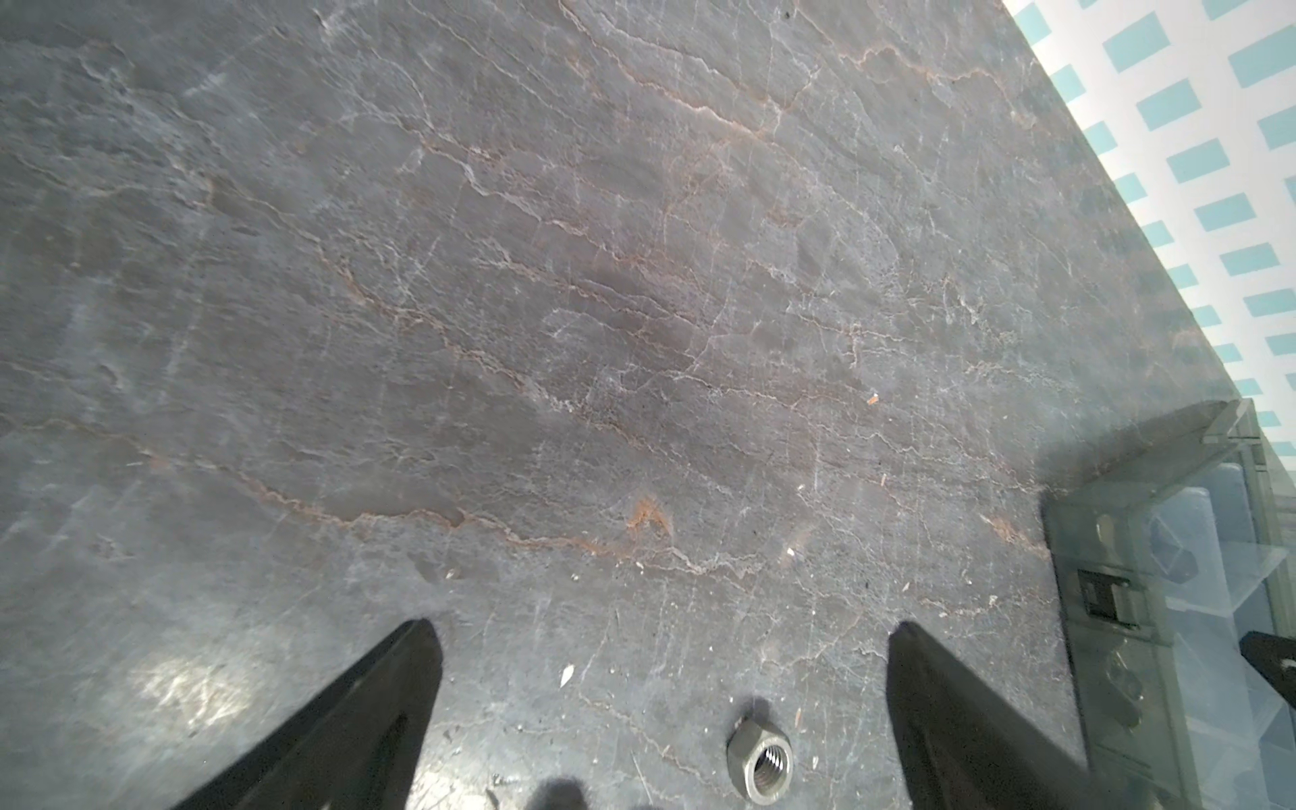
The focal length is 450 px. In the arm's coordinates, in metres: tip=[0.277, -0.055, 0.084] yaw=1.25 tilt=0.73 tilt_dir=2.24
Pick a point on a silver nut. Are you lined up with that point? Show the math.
Silver nut: at (758, 752)
Spot straight below the gripper: (557, 569)
Error right in the picture ≈ 0.077 m
Error up in the picture ≈ -0.070 m
Picture right, in the arm's axes = (cos(yaw), sin(yaw)) = (cos(1.25), sin(1.25)) = (0.315, 0.949)
Picture up, in the arm's axes = (-sin(yaw), cos(yaw)) = (-0.949, 0.315)
Move = error right × picture right + error up × picture up = 0.077 × (0.315, 0.949) + (-0.070) × (-0.949, 0.315) = (0.091, 0.051) m
Goal = tip + move = (0.277, -0.055) + (0.091, 0.051) = (0.368, -0.004) m
Distance to move = √(0.091² + 0.051²) = 0.104 m
Lined up (within 0.02 m)? 0.104 ≥ 0.02, so no
